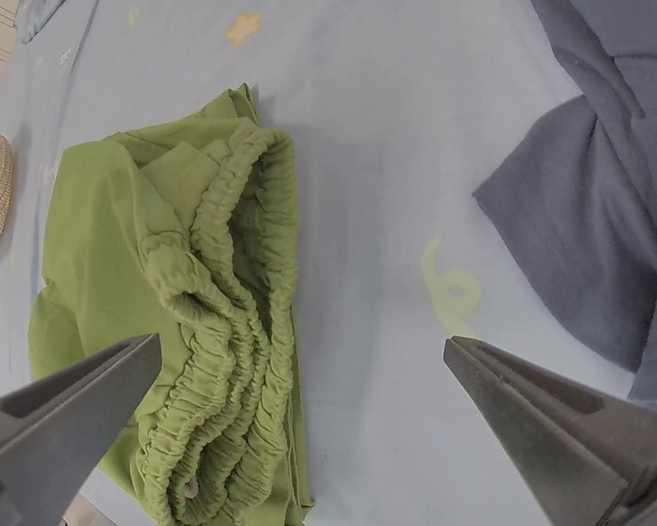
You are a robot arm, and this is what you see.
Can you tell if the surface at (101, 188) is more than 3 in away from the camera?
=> Yes
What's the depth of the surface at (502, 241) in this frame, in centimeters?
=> Approximately 13.1 cm
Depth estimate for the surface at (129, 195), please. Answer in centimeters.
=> Approximately 14.0 cm
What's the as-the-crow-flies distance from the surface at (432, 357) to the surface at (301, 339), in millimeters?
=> Approximately 66 mm
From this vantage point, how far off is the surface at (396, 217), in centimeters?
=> Approximately 14.9 cm
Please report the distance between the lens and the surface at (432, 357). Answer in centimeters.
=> Approximately 14.3 cm
